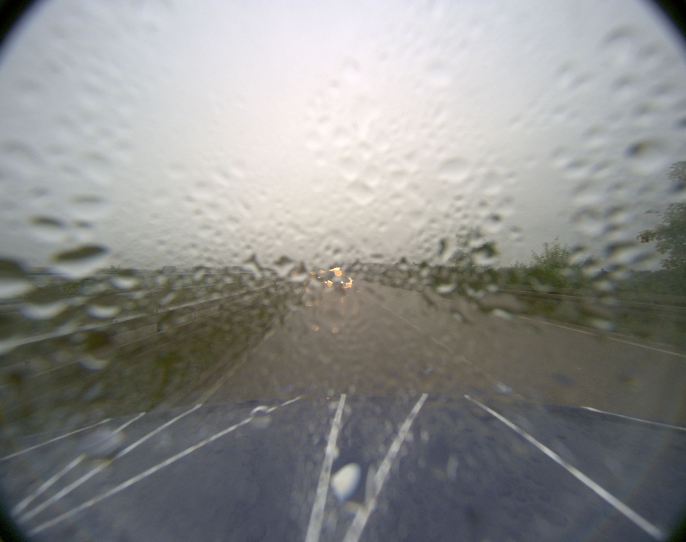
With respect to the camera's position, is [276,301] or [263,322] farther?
[276,301]

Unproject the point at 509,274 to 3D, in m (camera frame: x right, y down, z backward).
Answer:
(9.81, 0.06, -14.33)

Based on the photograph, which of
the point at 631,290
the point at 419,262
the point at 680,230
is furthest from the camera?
the point at 419,262

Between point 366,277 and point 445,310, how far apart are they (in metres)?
28.1

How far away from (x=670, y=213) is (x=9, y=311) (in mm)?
16862

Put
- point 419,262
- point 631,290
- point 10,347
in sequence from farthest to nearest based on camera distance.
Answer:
1. point 419,262
2. point 631,290
3. point 10,347

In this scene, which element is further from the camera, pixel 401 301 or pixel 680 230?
pixel 401 301

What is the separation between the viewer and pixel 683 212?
7.08 metres

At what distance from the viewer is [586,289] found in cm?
1073

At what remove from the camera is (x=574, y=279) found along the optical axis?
1255 cm

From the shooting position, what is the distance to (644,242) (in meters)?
6.57

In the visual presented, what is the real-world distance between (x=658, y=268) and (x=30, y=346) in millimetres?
17155

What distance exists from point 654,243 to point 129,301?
15309 millimetres

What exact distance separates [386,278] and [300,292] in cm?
1529

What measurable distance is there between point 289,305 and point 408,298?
6.73 meters

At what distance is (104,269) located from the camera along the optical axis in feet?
55.8

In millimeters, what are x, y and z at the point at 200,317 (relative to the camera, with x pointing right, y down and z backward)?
(-2875, 879, -4803)

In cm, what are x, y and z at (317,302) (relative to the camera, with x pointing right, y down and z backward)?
(-142, 154, -1283)

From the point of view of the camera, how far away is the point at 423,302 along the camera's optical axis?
40.1 feet

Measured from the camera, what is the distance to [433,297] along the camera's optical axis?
14049 mm

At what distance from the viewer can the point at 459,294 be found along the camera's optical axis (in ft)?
41.2

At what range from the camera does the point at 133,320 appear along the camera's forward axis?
23.7ft
